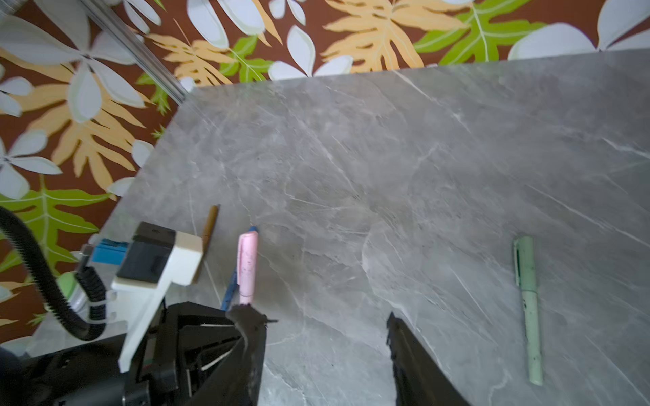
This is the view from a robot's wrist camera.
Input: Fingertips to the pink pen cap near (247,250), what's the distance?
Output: 0.129 m
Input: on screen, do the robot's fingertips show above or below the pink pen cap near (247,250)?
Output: below
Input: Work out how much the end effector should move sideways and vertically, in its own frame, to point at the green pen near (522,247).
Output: right by 0.230 m / down by 0.074 m
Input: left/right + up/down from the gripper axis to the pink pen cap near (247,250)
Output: left by 0.067 m / down by 0.040 m
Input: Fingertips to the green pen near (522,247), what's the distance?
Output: 0.284 m
